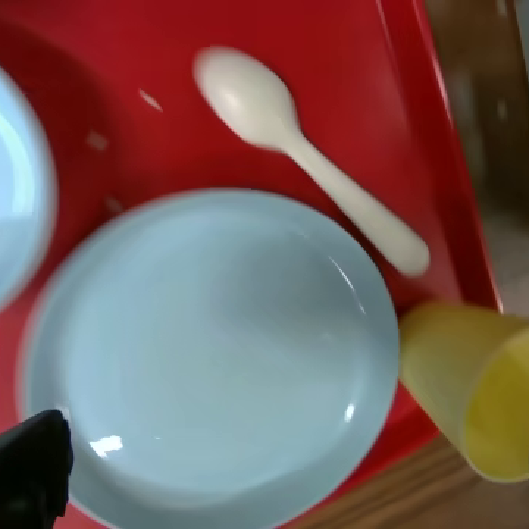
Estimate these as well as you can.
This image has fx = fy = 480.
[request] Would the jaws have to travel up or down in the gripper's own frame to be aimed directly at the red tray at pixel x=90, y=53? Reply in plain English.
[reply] For pointing at the red tray at pixel x=90, y=53, the required vertical shift in the gripper's own frame is up.
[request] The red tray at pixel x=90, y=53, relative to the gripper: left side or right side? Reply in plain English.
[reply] Relative to the end effector, the red tray at pixel x=90, y=53 falls on the left.
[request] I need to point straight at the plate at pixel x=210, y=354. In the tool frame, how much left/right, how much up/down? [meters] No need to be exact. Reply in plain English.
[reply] The alignment correction needed for the plate at pixel x=210, y=354 in the tool frame is 0.05 meters left and 0.08 meters down.
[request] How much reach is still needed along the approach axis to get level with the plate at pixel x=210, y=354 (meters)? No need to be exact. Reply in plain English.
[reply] To be level with the plate at pixel x=210, y=354, the gripper must still advance 0.13 meters.
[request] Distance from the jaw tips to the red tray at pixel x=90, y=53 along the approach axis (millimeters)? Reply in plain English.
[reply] Along the tool axis, the red tray at pixel x=90, y=53 sits beyond the tool tip by 152 millimeters.
